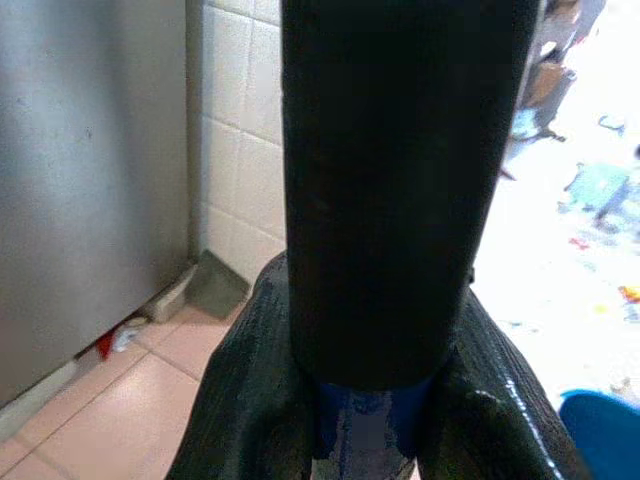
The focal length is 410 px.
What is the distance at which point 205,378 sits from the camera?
6.6 cm

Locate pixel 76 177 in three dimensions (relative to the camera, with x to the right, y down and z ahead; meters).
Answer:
(-0.405, -0.095, 0.679)

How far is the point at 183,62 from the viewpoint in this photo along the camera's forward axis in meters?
0.806

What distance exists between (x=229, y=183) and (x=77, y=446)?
2.050 ft

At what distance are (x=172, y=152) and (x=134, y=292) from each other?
329mm

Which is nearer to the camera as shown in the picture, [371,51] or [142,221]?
[371,51]

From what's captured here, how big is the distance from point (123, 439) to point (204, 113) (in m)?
0.709

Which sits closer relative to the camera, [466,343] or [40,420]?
[466,343]

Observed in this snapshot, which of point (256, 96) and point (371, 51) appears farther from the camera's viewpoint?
point (256, 96)

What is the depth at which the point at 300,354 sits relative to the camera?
0.199 feet

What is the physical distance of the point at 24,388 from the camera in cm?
75.9

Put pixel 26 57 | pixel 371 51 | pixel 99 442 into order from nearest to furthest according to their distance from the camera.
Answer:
pixel 371 51
pixel 26 57
pixel 99 442

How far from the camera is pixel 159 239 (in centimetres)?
94.0

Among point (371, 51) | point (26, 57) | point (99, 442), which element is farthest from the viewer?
point (99, 442)

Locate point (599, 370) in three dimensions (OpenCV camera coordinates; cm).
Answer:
(82.3, 39.9, 119.6)

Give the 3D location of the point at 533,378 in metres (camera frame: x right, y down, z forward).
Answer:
(0.034, 0.023, 0.064)

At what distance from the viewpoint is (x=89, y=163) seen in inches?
27.30

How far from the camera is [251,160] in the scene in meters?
0.943

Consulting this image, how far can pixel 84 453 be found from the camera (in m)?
0.770

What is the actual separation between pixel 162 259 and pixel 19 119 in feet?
1.525

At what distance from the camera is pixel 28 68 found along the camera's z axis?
1.811 ft

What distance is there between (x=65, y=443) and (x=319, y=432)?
36.79 inches

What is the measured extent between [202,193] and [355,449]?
105.0 cm
